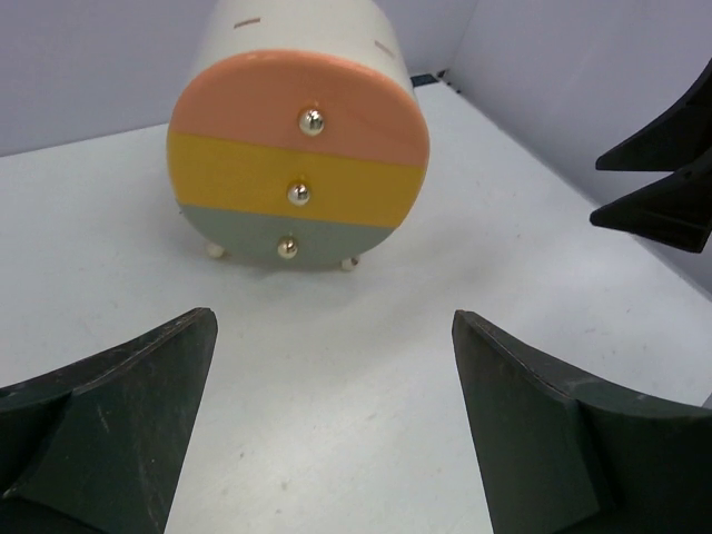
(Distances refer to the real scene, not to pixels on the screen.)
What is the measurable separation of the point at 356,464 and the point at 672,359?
43.9cm

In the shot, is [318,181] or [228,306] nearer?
[318,181]

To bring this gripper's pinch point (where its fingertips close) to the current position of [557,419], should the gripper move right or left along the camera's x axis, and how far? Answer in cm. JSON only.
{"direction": "right", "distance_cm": 4.2}

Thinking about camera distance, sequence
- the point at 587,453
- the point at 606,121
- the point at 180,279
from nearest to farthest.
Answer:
the point at 587,453, the point at 180,279, the point at 606,121

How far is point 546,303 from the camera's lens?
0.563 m

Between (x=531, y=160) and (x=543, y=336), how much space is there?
0.366 meters

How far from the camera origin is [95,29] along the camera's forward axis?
479 mm

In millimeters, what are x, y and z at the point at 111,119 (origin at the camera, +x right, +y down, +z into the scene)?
(-308, -198, 565)

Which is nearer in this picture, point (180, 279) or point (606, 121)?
point (180, 279)

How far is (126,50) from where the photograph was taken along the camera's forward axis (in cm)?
51.5

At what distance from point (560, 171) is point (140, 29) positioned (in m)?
0.718

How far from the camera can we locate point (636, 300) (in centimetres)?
60.2

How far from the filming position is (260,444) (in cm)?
38.7

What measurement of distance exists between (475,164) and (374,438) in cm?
48.8

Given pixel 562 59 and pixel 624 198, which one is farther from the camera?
pixel 562 59

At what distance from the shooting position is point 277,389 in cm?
42.0

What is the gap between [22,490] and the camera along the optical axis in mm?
66

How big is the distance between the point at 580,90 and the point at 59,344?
0.834 m

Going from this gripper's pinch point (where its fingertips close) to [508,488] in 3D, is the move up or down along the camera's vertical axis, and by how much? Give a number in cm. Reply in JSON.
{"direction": "down", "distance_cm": 3.3}

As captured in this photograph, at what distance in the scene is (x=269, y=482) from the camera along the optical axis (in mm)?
370

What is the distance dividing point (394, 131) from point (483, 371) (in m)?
0.281

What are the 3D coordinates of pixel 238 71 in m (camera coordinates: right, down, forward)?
(-0.077, -0.141, 0.306)

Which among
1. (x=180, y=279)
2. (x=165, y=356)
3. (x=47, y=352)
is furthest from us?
(x=180, y=279)

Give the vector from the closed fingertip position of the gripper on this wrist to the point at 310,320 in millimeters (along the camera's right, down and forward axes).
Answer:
(-34, 37, 324)

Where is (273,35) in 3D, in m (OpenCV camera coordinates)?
(-0.056, -0.177, 0.324)

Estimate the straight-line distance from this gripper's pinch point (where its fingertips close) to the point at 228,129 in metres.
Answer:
0.236

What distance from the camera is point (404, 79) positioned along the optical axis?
35.7cm
